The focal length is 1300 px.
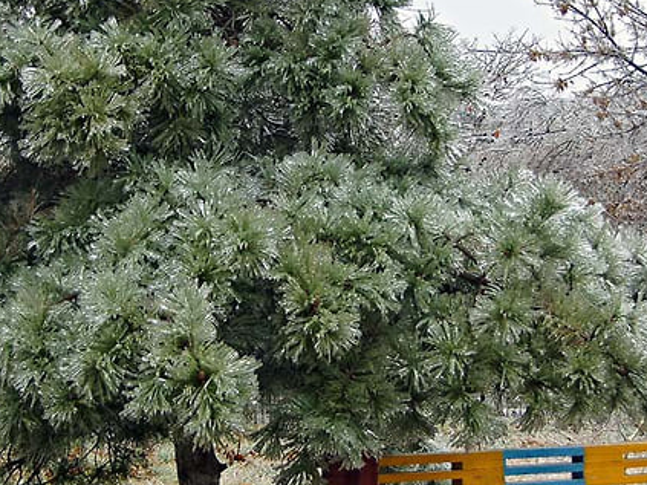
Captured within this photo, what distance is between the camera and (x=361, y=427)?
18.7 ft

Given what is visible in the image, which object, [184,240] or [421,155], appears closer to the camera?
[184,240]

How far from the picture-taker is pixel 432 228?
5.74 meters

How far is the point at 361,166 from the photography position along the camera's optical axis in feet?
21.3

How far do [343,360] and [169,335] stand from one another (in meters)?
0.93

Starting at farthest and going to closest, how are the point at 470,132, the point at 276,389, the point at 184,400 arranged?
the point at 470,132, the point at 276,389, the point at 184,400

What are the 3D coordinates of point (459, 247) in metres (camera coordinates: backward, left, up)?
(-5.95, -0.62, -0.02)

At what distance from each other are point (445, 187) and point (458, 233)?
69 cm

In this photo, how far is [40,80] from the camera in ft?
19.0

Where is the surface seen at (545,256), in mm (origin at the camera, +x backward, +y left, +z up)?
(-5745, -982, -60)

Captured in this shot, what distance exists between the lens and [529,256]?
565 centimetres

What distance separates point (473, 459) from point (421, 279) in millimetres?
1590

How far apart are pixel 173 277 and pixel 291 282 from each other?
0.48 m

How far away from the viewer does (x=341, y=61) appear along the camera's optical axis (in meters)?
6.22

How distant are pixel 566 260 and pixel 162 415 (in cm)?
191

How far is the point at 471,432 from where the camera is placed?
580cm

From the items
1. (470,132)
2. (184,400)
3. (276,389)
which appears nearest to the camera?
(184,400)

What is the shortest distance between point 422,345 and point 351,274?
64cm

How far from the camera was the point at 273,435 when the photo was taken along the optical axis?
5882mm

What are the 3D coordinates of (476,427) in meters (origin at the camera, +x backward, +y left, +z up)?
(-5.76, -0.68, -0.82)

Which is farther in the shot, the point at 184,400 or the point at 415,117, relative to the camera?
the point at 415,117

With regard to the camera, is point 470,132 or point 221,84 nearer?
point 221,84

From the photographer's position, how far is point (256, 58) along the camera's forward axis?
6407 millimetres
